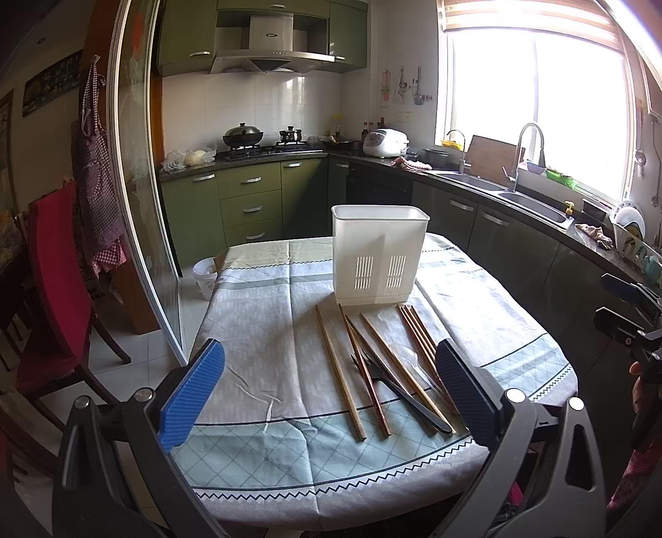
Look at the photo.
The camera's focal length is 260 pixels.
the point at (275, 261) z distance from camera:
0.57 m
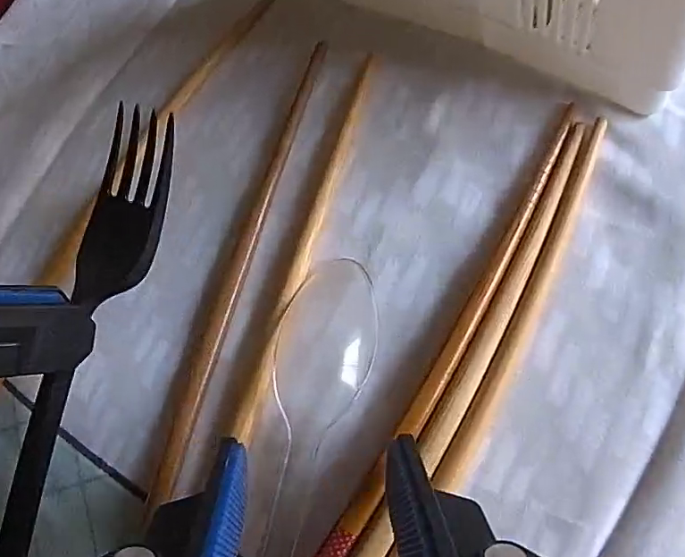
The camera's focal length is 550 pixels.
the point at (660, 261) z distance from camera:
0.14 m
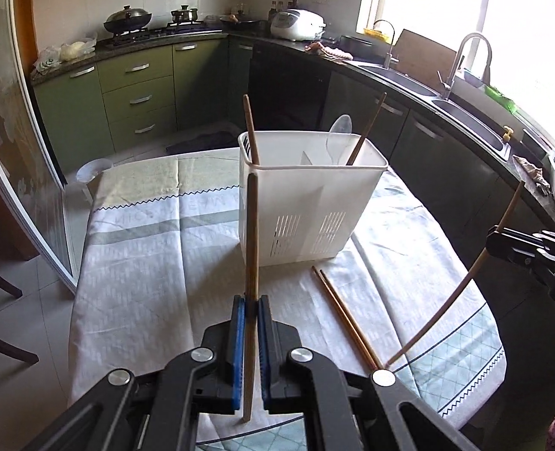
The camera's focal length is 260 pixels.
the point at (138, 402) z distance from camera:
0.06 m
